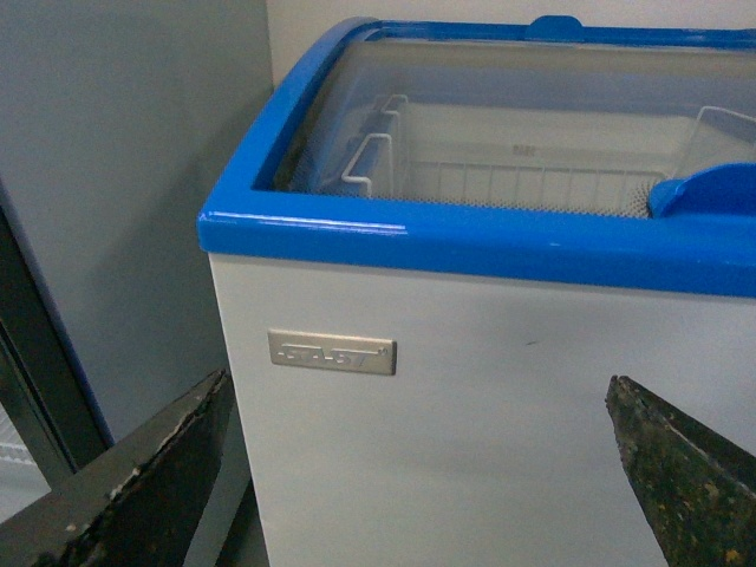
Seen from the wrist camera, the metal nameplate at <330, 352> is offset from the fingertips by 3.6 cm to the left.
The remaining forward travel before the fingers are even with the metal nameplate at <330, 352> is 13.8 cm.
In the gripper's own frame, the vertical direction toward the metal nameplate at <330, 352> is down.
